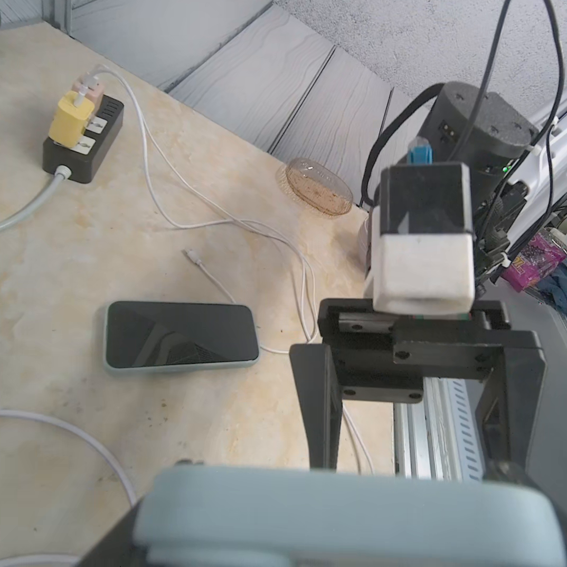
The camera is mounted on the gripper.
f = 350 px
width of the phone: 69 mm
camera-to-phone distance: 345 mm
